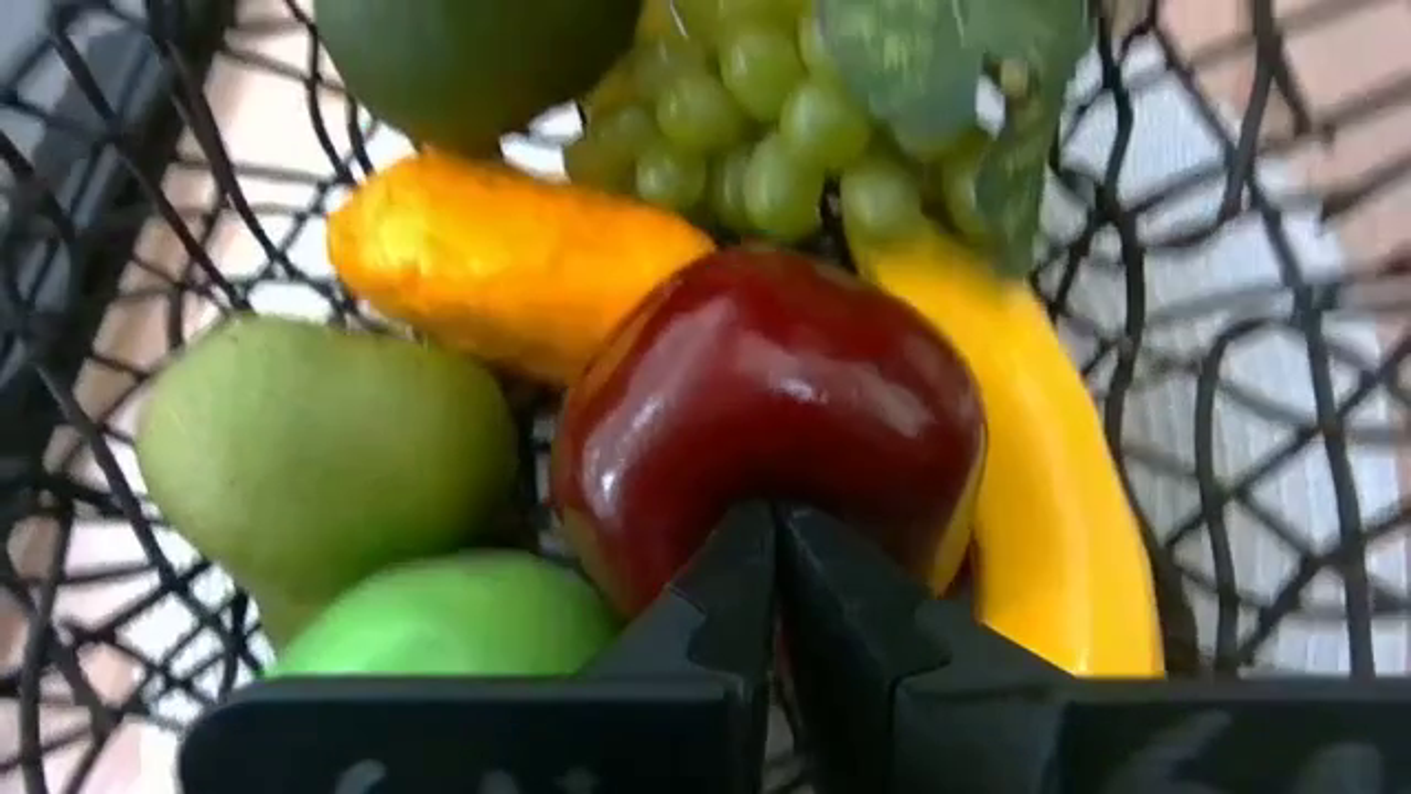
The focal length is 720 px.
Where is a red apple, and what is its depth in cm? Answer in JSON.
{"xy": [772, 387], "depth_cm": 10.4}
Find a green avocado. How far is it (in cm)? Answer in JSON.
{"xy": [331, 453], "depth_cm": 13.3}
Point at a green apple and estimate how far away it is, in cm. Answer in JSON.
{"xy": [477, 614], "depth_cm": 12.1}
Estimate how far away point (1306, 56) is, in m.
0.200
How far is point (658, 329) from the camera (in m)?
0.114
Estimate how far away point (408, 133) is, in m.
0.152
